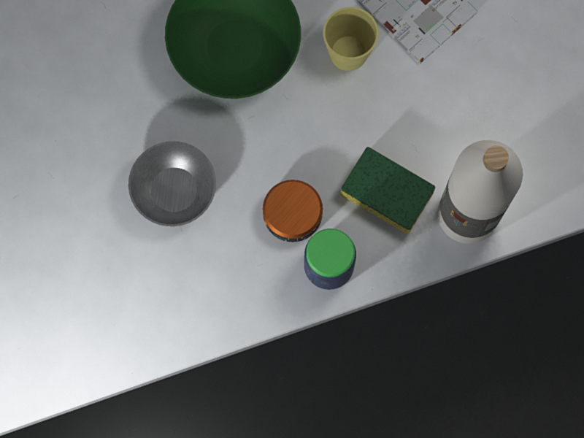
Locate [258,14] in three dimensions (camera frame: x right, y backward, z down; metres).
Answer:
(-0.050, -2.226, -0.299)

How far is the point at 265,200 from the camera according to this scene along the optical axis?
7.020 feet

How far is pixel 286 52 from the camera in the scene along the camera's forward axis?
86.36 inches

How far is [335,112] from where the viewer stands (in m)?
2.203

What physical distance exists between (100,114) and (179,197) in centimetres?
17.2

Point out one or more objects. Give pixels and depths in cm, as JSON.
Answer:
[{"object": "bottle", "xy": [479, 190], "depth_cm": 191.5}, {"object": "bowl", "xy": [233, 44], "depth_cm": 222.1}]

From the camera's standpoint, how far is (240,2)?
2.225 metres

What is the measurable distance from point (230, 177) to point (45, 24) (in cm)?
35.9

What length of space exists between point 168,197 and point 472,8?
1.724 ft

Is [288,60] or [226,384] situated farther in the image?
[226,384]

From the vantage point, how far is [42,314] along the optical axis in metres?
2.138

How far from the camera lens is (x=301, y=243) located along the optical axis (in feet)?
7.086

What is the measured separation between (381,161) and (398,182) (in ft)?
0.126

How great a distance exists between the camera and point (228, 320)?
2.136 m

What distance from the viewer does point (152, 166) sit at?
217.1 cm

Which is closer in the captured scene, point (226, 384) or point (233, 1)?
point (233, 1)

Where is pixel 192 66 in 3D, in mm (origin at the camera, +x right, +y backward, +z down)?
(-144, -2198, -220)
